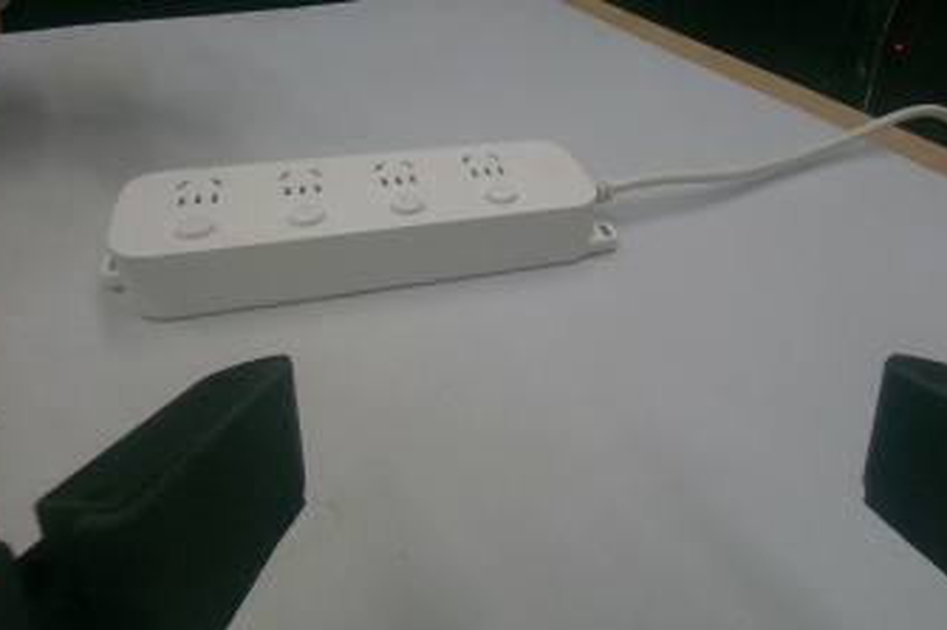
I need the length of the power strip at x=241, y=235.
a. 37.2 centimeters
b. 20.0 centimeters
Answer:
b.
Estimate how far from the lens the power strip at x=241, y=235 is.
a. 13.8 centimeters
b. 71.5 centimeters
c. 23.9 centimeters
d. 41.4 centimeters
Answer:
c.
